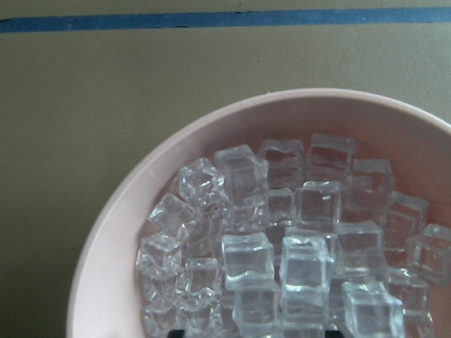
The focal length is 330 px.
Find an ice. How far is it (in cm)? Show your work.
Location: (284, 155)
Edges: (280, 188), (281, 140)
Apparent size = √((281 − 280)² + (188 − 140)²) = 48 px
Real size ≈ 2.6 cm
Distance = focal length × real size / apparent size = 330 × 2.6 / 48 = 17.9 cm
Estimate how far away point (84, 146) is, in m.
0.228
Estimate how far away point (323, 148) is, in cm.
17.7
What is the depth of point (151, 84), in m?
0.227
